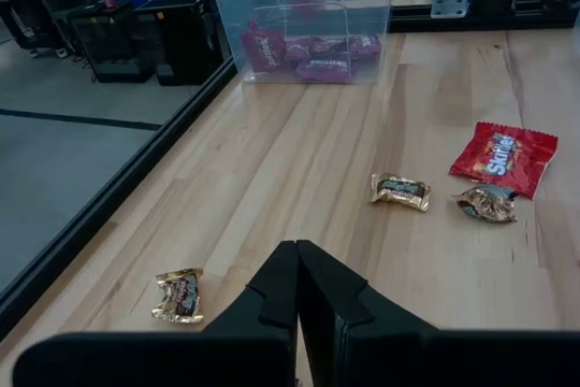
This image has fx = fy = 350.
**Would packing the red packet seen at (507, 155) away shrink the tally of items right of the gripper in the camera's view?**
Yes.

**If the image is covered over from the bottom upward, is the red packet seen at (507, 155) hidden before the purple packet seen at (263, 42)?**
Yes.

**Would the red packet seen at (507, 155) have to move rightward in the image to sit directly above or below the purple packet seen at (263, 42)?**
No.

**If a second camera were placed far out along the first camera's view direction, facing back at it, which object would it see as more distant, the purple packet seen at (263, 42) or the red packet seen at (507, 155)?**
The red packet.

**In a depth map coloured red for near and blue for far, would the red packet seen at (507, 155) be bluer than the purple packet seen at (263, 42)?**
No.

